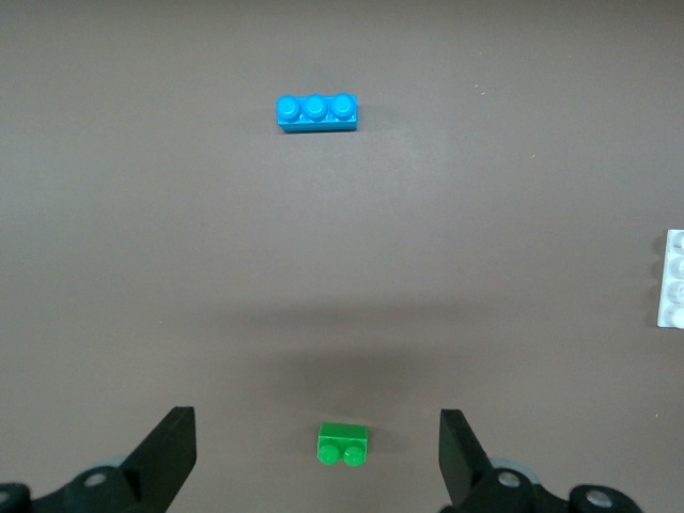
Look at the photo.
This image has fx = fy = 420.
the blue three-stud brick at (314,112) horizontal side vs hand	left
finger-to-green brick at (340,440) gap	395mm
tool tip to the blue three-stud brick at (314,112) along axis	326mm
